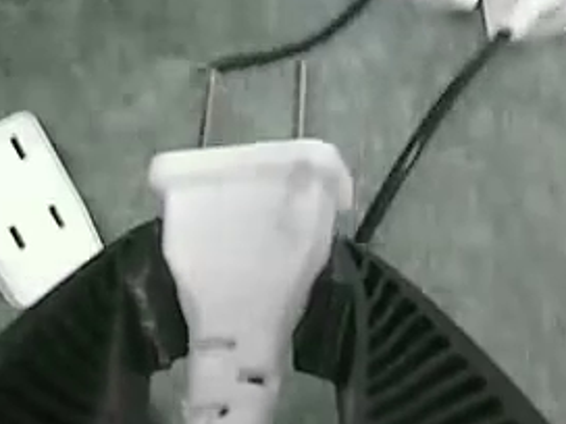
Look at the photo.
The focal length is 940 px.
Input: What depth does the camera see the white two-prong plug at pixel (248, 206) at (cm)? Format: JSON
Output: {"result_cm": 12.7}
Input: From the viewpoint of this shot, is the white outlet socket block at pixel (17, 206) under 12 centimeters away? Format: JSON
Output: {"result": false}
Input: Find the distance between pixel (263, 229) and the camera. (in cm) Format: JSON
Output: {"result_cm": 12.6}
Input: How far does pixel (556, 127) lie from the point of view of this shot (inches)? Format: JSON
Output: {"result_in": 14.9}
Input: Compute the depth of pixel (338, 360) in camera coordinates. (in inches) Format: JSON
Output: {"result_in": 4.7}
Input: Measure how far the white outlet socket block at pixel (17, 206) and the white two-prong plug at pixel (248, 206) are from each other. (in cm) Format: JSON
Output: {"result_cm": 15.2}
